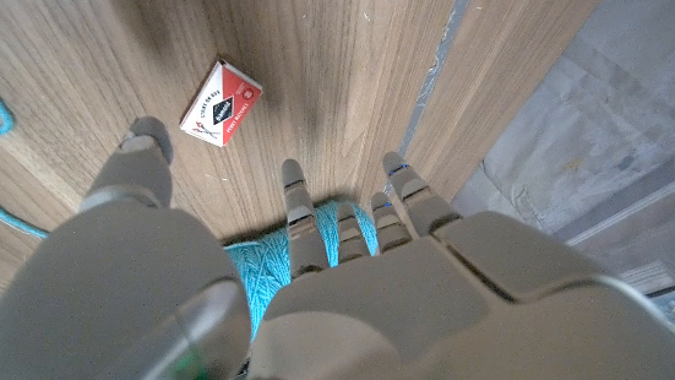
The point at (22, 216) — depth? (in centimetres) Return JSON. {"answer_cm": 17.7}
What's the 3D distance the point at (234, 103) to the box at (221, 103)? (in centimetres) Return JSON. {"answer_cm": 1.0}
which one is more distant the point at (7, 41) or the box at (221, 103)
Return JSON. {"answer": "box at (221, 103)"}
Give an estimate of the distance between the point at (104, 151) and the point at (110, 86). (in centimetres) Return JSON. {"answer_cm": 4.8}
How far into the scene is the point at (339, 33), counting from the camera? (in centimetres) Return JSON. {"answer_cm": 21.4}
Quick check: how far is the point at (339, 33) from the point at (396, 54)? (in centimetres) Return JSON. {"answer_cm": 7.1}
